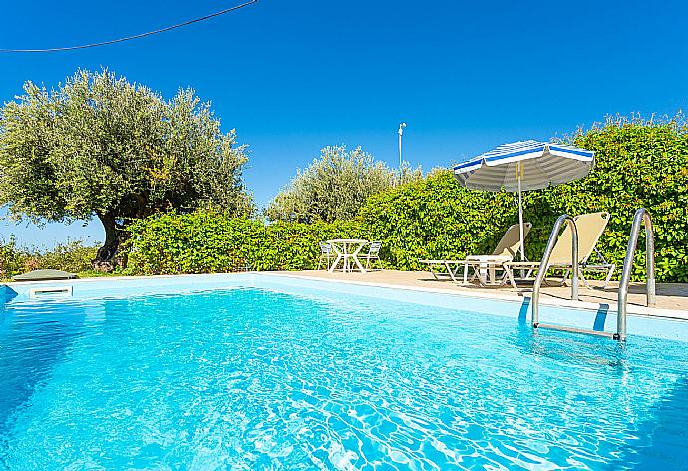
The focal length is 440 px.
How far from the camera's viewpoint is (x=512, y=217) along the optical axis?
8.85 metres

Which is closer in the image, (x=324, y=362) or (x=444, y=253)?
(x=324, y=362)

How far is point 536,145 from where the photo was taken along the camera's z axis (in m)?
6.36

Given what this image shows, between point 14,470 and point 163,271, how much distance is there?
9733 millimetres

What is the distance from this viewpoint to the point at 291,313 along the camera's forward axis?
6.22 metres

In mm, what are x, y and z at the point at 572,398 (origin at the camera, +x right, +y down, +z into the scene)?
(1426, 1016, 2725)

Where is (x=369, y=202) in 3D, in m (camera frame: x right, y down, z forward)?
(0.70, -0.91, 11.95)

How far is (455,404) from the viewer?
8.82ft

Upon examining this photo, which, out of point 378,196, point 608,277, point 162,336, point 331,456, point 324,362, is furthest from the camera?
point 378,196

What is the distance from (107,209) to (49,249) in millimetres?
2239

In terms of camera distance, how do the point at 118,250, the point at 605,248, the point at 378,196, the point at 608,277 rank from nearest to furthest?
the point at 608,277 → the point at 605,248 → the point at 378,196 → the point at 118,250

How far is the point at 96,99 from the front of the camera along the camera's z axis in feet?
42.8

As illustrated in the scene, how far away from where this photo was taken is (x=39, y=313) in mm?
6535

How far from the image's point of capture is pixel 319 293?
27.8 feet

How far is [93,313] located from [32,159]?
28.2ft

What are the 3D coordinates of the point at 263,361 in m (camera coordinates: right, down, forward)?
(-0.68, 1.07, 3.70)

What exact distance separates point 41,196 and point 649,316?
14.7 meters

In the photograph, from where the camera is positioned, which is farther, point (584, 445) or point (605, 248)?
point (605, 248)

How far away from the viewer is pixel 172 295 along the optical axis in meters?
8.51

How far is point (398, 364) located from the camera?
3.57m

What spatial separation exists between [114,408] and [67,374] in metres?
1.05

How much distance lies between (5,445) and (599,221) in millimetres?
6692

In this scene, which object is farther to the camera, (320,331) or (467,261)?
(467,261)
